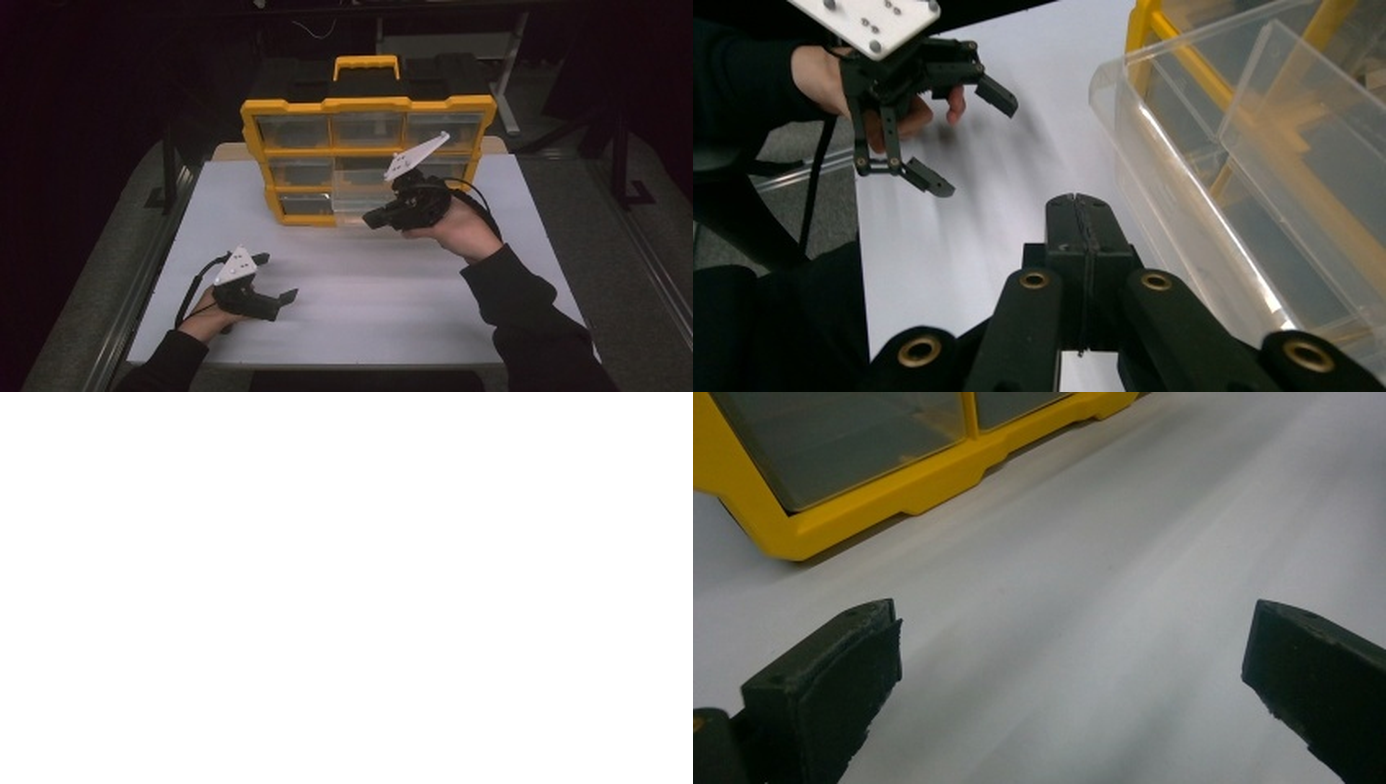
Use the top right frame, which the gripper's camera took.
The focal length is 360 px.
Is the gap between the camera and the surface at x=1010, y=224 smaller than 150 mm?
no
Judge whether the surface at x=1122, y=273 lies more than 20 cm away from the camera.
no
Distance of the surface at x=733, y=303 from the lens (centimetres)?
33.9 cm
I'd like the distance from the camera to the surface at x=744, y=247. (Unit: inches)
18.7 in
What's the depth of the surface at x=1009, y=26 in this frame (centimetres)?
47.7 cm
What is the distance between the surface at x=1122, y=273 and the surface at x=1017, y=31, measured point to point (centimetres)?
46.0 cm
